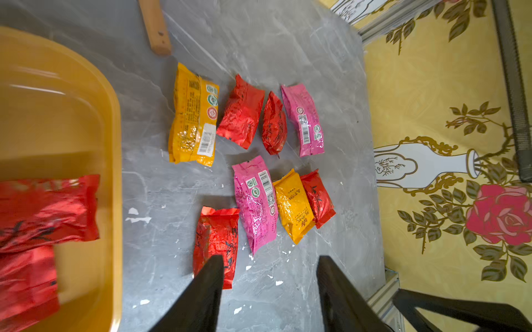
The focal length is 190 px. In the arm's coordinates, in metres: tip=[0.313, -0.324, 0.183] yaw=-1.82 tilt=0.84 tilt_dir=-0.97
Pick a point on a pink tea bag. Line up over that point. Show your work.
Pink tea bag: at (302, 112)
Where the gripper would land: (182, 218)
Error right in the image ≈ 0.186 m
Error up in the image ≈ 0.164 m
Image right, in the arm's axes = (cos(yaw), sin(yaw)) = (cos(-1.82), sin(-1.82)) = (-0.247, -0.969)
Image up, in the arm's axes = (-sin(yaw), cos(yaw)) = (0.969, -0.247)
Move = error right × image right + error up × image up = 0.186 × (-0.247, -0.969) + 0.164 × (0.969, -0.247) = (0.113, -0.221) m
New position = tip + move = (0.313, -0.324) + (0.113, -0.221) = (0.426, -0.545) m
Length of the move = √(0.113² + (-0.221)²) = 0.248 m
Lined up before moving (within 0.02 m)? 0.248 ≥ 0.02, so no
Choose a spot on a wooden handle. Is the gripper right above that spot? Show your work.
Wooden handle: at (159, 36)
Where the gripper would land: (182, 218)
Error right in the image ≈ -0.043 m
Error up in the image ≈ 0.205 m
Image right, in the arm's axes = (cos(yaw), sin(yaw)) = (cos(-1.82), sin(-1.82)) = (-0.247, -0.969)
Image up, in the arm's axes = (-sin(yaw), cos(yaw)) = (0.969, -0.247)
Move = error right × image right + error up × image up = -0.043 × (-0.247, -0.969) + 0.205 × (0.969, -0.247) = (0.209, -0.009) m
New position = tip + move = (0.313, -0.324) + (0.209, -0.009) = (0.522, -0.333) m
Length of the move = √(0.209² + (-0.009)²) = 0.209 m
Lined up (within 0.02 m)? 0.209 ≥ 0.02, so no
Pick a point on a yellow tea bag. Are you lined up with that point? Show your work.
Yellow tea bag: at (292, 201)
Where the gripper would land: (182, 218)
Error right in the image ≈ 0.159 m
Error up in the image ≈ 0.016 m
Image right, in the arm's axes = (cos(yaw), sin(yaw)) = (cos(-1.82), sin(-1.82)) = (-0.247, -0.969)
Image up, in the arm's axes = (-sin(yaw), cos(yaw)) = (0.969, -0.247)
Move = error right × image right + error up × image up = 0.159 × (-0.247, -0.969) + 0.016 × (0.969, -0.247) = (-0.024, -0.158) m
New position = tip + move = (0.313, -0.324) + (-0.024, -0.158) = (0.289, -0.482) m
Length of the move = √((-0.024)² + (-0.158)²) = 0.160 m
Lined up (within 0.02 m)? 0.160 ≥ 0.02, so no
